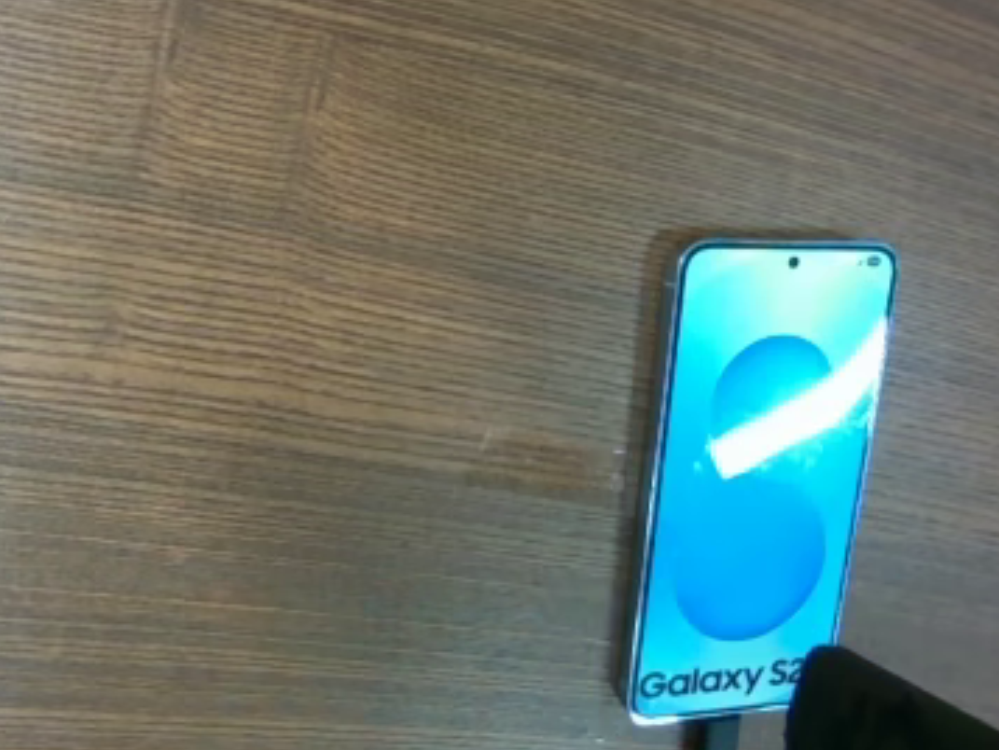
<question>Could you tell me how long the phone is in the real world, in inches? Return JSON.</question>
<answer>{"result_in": 5.7}</answer>
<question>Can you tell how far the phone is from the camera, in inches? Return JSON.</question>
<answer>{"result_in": 9.9}</answer>
